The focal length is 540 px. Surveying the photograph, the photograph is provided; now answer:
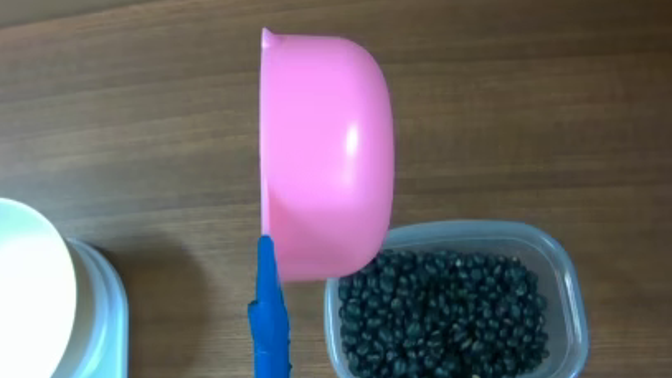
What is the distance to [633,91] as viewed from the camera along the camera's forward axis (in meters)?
0.47

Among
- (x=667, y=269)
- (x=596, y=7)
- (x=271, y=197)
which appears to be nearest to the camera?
(x=271, y=197)

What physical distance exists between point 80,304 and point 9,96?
29.8 centimetres

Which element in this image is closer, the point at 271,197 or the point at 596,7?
the point at 271,197

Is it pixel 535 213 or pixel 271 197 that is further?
pixel 535 213

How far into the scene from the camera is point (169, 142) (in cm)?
49.2

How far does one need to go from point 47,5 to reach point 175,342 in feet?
1.24

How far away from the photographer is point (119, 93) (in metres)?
0.52

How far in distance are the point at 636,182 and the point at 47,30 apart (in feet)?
1.89

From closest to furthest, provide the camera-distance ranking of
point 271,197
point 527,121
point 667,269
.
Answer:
point 271,197
point 667,269
point 527,121

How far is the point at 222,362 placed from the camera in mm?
419

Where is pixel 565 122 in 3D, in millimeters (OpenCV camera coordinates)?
(187, -53, 467)

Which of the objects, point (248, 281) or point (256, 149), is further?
point (256, 149)

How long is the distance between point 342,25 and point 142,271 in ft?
0.96

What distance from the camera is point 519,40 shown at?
19.59 inches

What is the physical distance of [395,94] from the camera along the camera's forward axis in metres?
0.49

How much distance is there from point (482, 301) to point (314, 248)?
0.28m

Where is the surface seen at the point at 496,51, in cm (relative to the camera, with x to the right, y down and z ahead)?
(13.8, -11.9, 49.6)

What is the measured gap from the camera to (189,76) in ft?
1.69

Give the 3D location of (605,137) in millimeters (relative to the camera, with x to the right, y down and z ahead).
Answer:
(216, -40, 460)

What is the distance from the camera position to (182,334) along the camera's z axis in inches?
16.86

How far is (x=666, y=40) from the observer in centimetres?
48.6

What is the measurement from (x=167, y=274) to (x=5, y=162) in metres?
0.21
